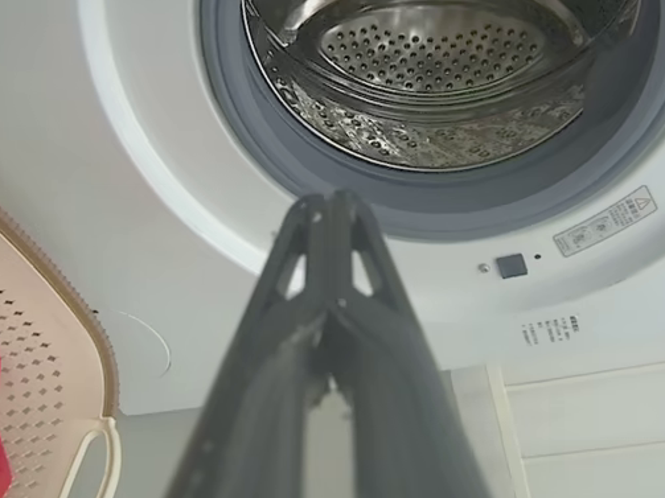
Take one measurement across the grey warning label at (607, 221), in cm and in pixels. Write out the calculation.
Physical size ~ 8.1 cm
Edge pixels: (560, 249), (650, 197)
Size in the image = sqrt((650 - 560)**2 + (249 - 197)**2) = 104 px
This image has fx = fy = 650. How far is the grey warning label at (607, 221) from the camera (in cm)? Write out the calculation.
Depth = focal length * physical size / size in the image = 650 * 8.1 / 104 = 50.6 cm
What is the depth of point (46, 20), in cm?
46.2
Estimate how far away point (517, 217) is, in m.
0.527
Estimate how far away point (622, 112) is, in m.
0.470
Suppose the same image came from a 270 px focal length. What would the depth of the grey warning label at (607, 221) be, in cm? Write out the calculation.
Depth = focal length * physical size / size in the image = 270 * 8.1 / 104 = 21.0 cm
